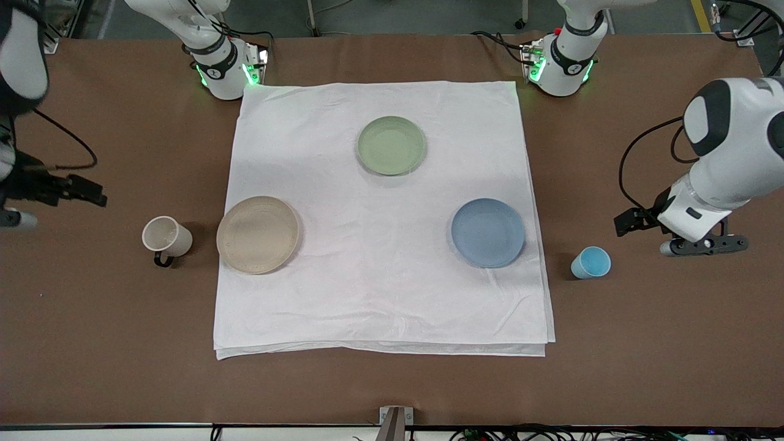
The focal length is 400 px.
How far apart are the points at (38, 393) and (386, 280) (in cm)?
89.7
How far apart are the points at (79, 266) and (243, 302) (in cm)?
48.2
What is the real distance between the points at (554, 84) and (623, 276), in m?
0.605
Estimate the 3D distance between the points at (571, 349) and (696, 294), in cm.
37.1
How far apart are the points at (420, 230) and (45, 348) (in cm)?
101.2
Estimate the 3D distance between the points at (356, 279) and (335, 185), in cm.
28.5
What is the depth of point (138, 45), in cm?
137.6
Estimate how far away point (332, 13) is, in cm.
247.0
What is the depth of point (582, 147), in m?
1.206
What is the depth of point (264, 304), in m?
1.053
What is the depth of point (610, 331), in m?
1.023
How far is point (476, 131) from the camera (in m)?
1.234
